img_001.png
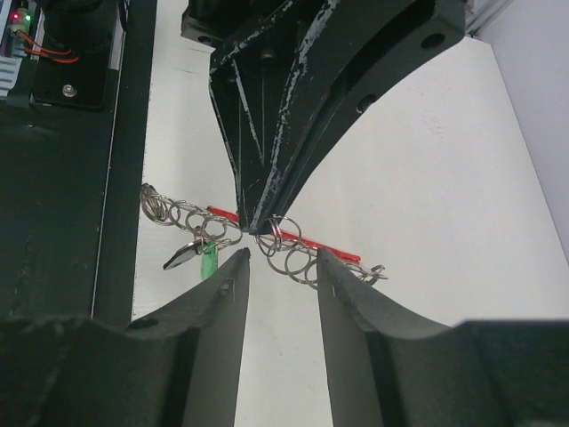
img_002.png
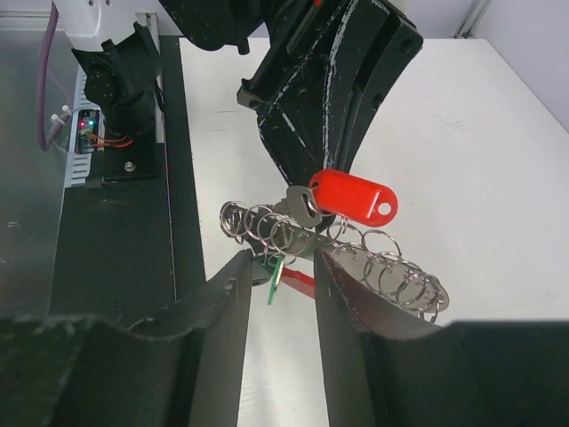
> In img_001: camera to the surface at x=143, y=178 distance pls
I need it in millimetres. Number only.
391
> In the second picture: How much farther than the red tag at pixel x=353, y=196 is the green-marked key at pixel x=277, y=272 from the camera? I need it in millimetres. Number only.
40
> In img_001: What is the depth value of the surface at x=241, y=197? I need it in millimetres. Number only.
171
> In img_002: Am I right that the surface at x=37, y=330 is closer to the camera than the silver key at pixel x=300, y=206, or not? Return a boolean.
True
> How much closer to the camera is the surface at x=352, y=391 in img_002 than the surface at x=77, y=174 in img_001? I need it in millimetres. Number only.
292
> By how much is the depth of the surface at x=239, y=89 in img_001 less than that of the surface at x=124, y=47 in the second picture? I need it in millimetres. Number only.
229
